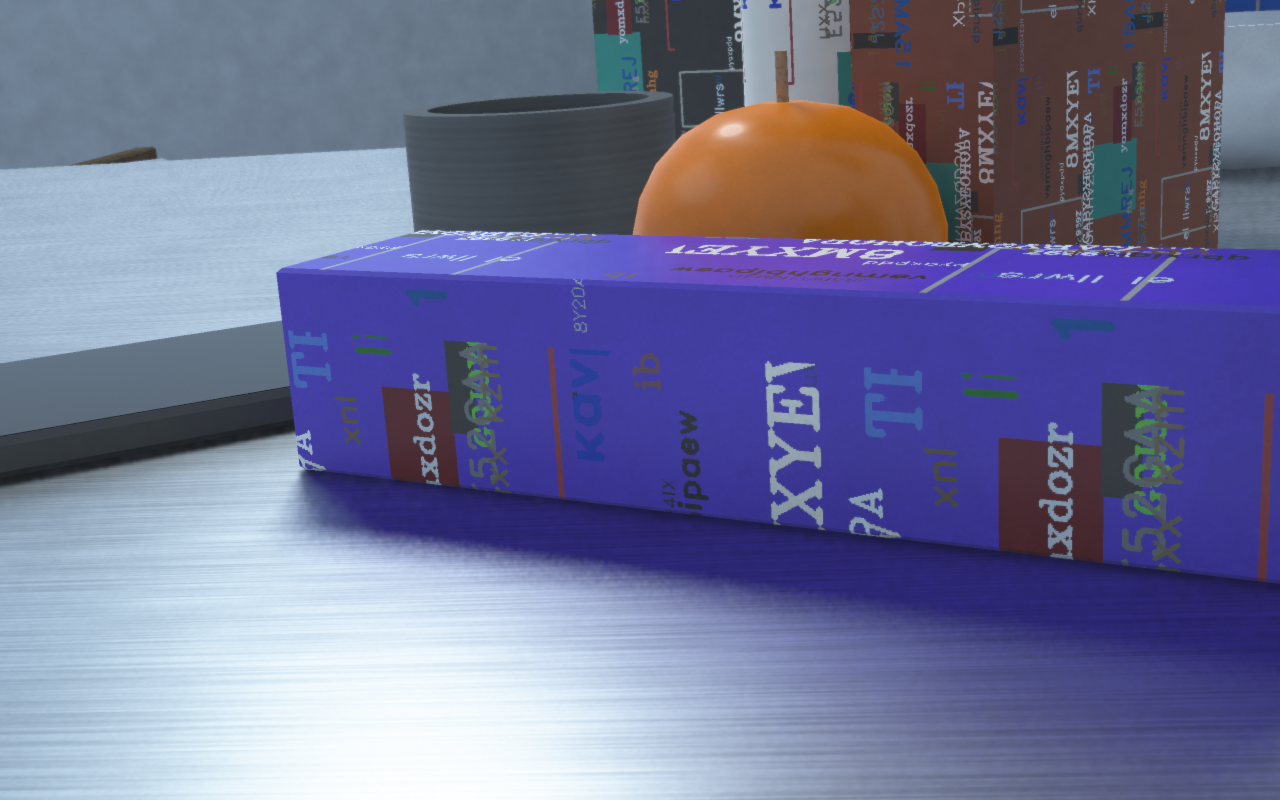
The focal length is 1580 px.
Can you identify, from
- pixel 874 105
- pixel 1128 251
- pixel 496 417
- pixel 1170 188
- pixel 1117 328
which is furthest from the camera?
pixel 1170 188

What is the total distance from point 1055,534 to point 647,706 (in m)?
0.072

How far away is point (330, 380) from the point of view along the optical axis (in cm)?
28.9

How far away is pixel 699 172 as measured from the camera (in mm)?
305

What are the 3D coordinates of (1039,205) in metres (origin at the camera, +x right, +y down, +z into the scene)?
(0.085, -0.042, 0.338)

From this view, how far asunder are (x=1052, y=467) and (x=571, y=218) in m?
0.299

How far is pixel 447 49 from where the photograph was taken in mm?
3886

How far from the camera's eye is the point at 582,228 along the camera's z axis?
0.508 metres

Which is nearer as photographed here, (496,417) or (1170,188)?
(496,417)

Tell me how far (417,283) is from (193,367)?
0.101 metres

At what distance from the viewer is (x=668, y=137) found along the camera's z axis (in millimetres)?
529

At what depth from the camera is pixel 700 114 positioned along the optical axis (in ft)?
2.334

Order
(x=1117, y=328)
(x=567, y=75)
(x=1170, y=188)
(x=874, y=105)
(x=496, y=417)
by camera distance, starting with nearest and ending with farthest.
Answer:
1. (x=1117, y=328)
2. (x=496, y=417)
3. (x=874, y=105)
4. (x=1170, y=188)
5. (x=567, y=75)

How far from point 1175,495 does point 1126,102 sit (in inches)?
6.31

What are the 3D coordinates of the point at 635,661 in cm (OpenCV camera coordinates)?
(-0.1, 3.4, 20.4)

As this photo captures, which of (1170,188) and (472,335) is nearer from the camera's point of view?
(472,335)

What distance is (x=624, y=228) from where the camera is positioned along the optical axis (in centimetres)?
51.5

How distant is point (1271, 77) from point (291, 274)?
1.402 feet

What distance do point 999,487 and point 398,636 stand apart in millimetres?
89

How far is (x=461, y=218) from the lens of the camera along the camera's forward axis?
51.2 centimetres

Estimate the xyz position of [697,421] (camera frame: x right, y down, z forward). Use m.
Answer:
(0.009, 0.003, 0.254)

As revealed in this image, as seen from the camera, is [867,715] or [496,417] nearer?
[867,715]

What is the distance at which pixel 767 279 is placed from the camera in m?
0.248
